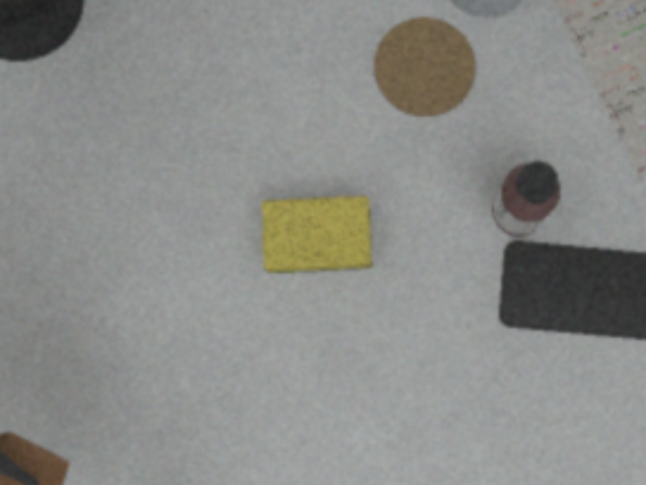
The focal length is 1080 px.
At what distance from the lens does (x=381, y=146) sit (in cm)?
91.9

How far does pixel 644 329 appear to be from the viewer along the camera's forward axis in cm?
87.5

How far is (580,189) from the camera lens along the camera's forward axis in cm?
90.3

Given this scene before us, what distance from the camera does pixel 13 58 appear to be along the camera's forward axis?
3.069ft

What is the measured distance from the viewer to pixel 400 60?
925 millimetres

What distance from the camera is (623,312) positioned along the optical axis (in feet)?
2.881

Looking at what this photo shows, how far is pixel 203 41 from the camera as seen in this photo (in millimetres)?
942
